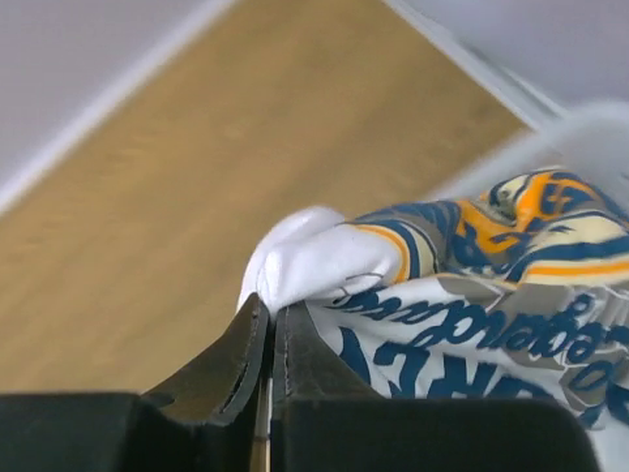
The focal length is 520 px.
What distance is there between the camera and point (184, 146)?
1.738 ft

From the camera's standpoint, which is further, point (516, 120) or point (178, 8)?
point (178, 8)

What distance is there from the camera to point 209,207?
506 mm

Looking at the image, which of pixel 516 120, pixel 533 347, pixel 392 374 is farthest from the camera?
pixel 516 120

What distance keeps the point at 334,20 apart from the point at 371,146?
0.15 meters

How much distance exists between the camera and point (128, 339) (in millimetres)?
492

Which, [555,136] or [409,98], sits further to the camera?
[409,98]

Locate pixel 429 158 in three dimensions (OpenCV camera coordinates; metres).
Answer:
(0.102, -0.069, 0.463)

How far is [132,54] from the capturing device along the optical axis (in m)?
0.57

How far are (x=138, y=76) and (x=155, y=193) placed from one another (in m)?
0.15

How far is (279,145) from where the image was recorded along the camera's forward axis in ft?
1.65

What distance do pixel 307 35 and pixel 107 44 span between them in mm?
214

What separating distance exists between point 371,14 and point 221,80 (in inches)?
6.55

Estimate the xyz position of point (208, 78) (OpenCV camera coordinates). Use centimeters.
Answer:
(-11.3, -16.7, 54.3)

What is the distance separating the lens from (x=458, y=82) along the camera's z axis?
474 millimetres

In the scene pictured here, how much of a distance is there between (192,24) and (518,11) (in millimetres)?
341

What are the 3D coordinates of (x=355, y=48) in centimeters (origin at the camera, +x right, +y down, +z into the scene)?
(4.0, -18.4, 50.8)

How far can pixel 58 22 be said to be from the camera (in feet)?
1.59

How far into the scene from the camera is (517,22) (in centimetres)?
42.2

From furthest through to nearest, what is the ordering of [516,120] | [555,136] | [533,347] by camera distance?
1. [516,120]
2. [555,136]
3. [533,347]

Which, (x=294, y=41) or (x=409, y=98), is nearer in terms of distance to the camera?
(x=409, y=98)

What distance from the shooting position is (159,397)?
0.07 metres

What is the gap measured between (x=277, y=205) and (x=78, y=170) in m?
0.24
